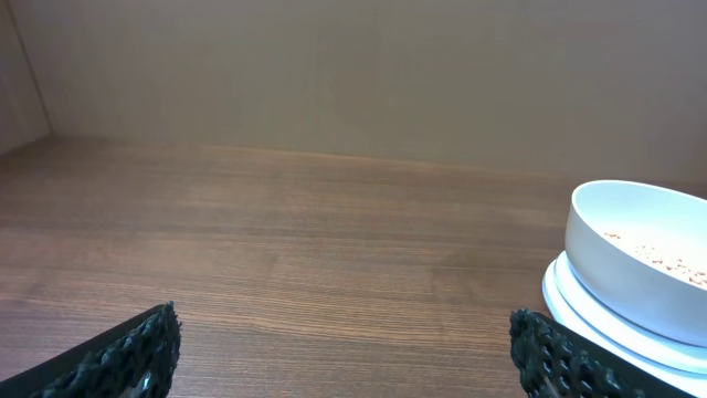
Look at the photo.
### The bowl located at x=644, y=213 is how far from the camera (m)? Number only.
0.354

### If the gripper were to line up with the bowl, would it shift left or right?
right

